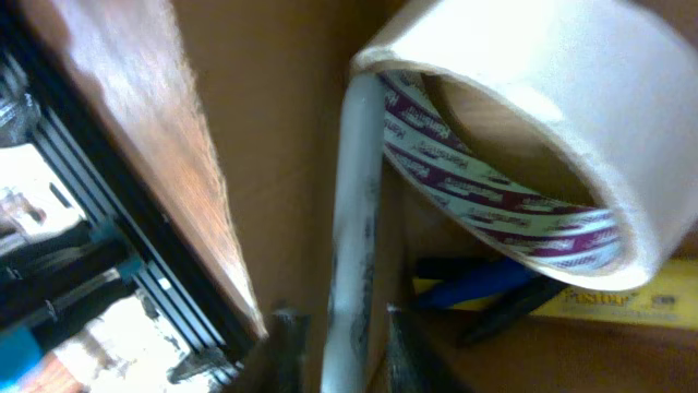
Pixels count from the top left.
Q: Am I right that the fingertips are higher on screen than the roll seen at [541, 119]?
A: no
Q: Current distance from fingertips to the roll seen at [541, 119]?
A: 6.8 centimetres
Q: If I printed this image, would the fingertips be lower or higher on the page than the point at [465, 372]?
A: higher
